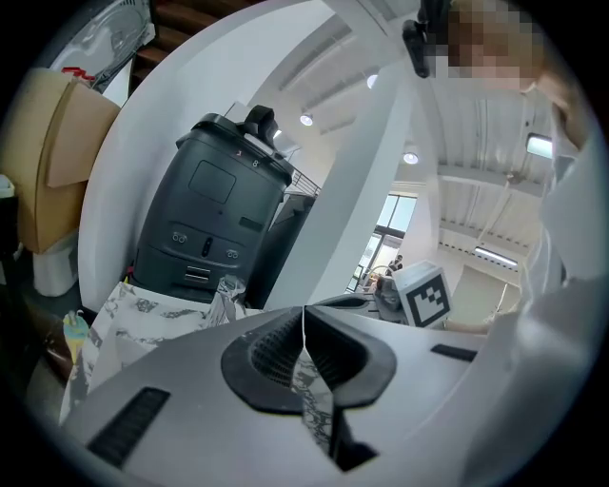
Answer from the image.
Pixel (x=338, y=206) and pixel (x=394, y=227): which is further from the camera? Pixel (x=394, y=227).
What's the straight distance from pixel (x=423, y=228) over to pixel (x=287, y=235) (centimetres)? 554 cm.
Depth difference? pixel (x=418, y=146) vs. pixel (x=287, y=235). In centimetres, please. 242 cm.
Can you tell how far pixel (x=207, y=221) is from the camera (centimetres)? 51 cm.
Can you tell how far pixel (x=367, y=262) is from the camera (centimetres)? 571 cm.
Work out how far pixel (x=423, y=228) is from the camera's viewpoint. In centimetres, please. 425 cm.
